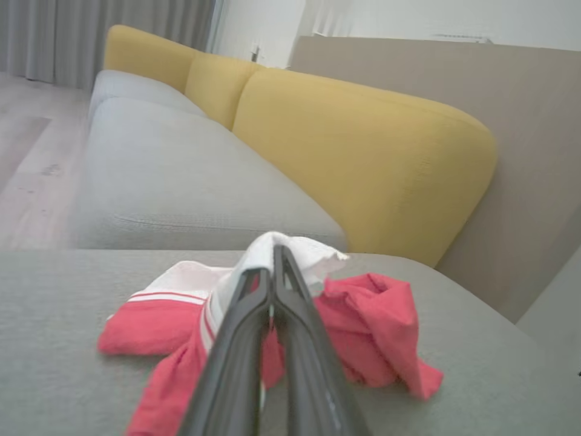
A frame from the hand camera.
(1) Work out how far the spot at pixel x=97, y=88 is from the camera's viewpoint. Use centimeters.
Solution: Close to 158.9 cm.
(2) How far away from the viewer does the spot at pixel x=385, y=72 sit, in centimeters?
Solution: About 115.6 cm from the camera.
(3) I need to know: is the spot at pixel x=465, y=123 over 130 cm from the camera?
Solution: No
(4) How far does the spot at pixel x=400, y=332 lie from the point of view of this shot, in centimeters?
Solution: 17.6 cm.
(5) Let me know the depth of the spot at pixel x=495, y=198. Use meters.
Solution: It's about 0.807 m away.
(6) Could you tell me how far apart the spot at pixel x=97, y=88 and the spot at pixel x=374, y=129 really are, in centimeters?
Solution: That's roughly 161.3 cm.
